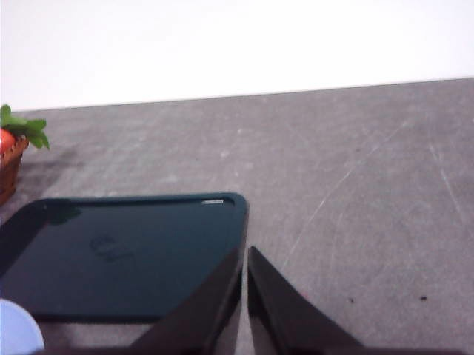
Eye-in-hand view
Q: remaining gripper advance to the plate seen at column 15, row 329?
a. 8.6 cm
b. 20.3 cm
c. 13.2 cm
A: a
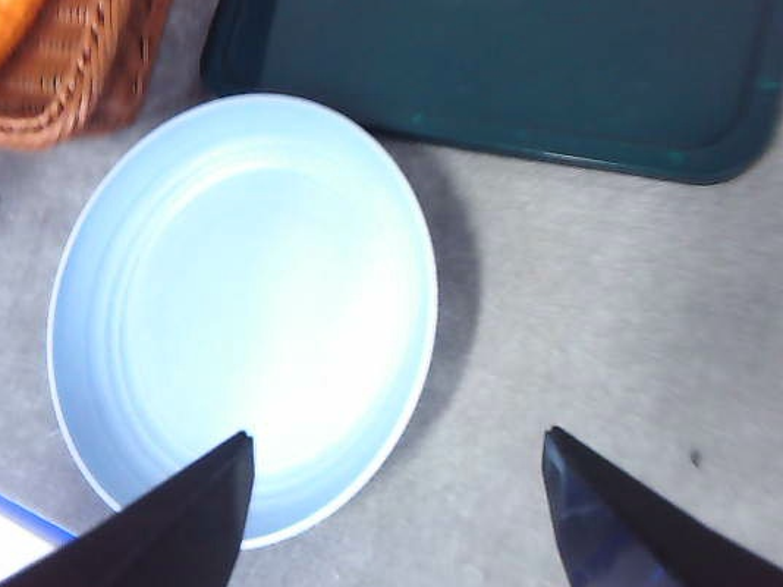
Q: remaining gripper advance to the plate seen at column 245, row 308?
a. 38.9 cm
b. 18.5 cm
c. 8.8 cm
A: b
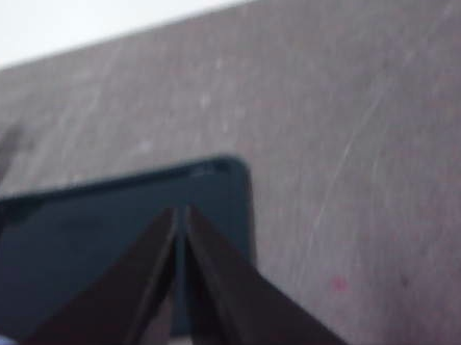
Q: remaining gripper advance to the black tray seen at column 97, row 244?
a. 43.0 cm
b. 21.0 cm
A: b
